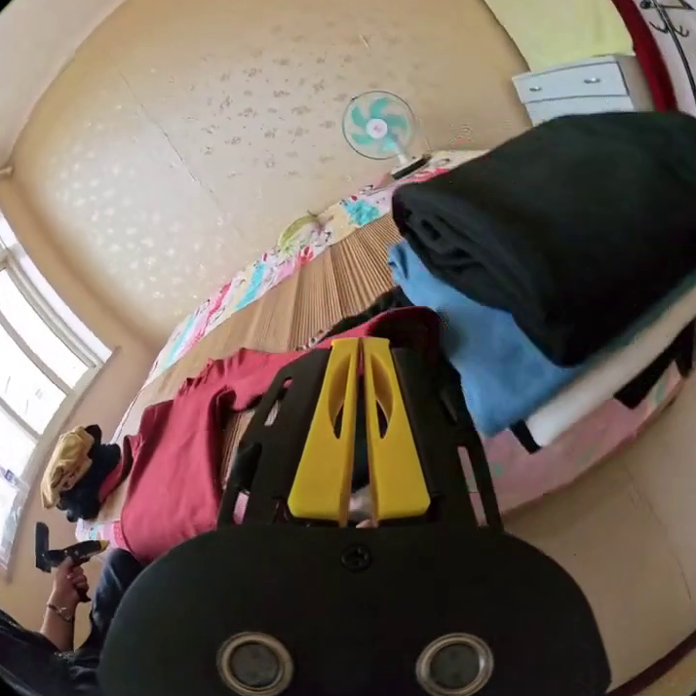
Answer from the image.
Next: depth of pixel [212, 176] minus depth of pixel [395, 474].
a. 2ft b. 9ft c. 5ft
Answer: c.
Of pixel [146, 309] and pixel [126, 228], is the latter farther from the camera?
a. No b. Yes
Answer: a.
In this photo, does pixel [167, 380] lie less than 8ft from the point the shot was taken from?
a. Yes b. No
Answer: a.
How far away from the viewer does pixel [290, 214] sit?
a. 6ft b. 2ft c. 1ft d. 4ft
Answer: a.
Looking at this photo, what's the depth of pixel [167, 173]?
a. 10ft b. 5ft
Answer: b.
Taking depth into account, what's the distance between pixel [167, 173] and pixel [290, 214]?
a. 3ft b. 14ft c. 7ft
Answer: a.
